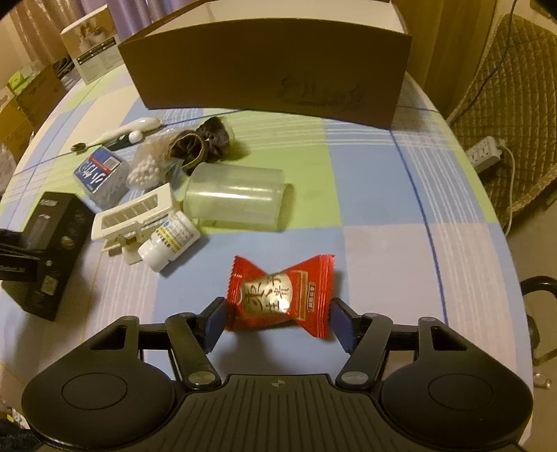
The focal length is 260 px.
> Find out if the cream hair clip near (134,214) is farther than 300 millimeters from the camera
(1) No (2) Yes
1
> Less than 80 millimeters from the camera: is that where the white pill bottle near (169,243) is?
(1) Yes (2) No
2
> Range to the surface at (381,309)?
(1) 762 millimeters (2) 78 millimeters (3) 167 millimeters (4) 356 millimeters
3
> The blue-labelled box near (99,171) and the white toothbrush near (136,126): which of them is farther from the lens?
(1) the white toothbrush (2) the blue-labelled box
1
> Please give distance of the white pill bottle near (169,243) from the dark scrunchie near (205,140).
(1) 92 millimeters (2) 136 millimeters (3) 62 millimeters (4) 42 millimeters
1
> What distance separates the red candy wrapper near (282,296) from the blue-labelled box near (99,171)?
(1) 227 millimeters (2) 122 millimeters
1
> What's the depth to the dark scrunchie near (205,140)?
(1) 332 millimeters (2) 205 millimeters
2
